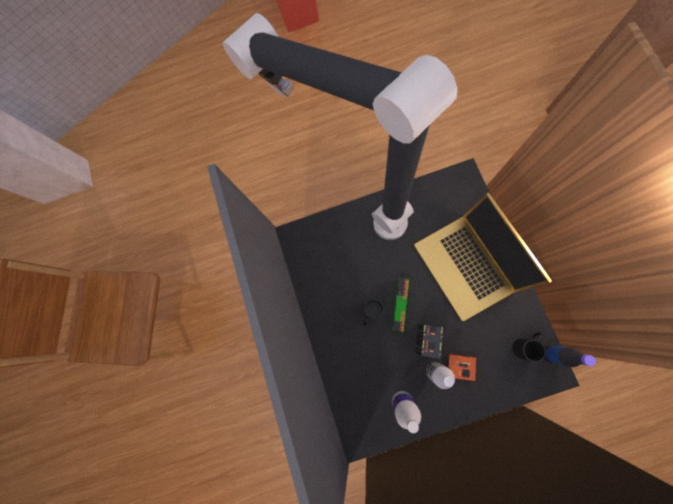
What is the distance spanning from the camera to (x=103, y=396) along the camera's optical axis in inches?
80.75

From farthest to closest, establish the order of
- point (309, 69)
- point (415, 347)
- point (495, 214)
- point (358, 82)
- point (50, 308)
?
point (50, 308) → point (415, 347) → point (495, 214) → point (309, 69) → point (358, 82)

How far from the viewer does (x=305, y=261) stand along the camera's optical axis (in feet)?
4.53

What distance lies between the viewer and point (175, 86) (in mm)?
2436

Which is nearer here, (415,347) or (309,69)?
(309,69)

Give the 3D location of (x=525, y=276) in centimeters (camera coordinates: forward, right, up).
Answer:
(117.4, 64.0, -8.4)

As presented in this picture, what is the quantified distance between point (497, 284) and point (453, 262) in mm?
175

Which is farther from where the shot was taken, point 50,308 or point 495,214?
point 50,308

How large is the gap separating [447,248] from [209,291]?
1.46 metres

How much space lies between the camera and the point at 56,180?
2.15 meters

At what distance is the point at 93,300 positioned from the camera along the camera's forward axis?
5.535 ft

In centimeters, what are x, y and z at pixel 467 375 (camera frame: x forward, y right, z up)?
(121.9, 46.0, -43.7)

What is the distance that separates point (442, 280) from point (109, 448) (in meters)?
2.10

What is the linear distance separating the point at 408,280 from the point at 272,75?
2.675 ft

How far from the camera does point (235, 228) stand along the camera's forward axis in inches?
33.86

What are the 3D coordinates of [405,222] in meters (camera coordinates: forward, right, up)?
(1.340, 0.268, 0.115)

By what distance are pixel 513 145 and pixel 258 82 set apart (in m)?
1.72

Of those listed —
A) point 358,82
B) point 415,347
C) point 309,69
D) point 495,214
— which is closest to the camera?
point 358,82

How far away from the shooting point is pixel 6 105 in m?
2.07

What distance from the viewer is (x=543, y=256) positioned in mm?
1616

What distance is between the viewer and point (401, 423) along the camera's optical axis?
1041 millimetres

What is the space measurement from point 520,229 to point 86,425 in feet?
8.70

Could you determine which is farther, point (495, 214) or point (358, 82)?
point (495, 214)
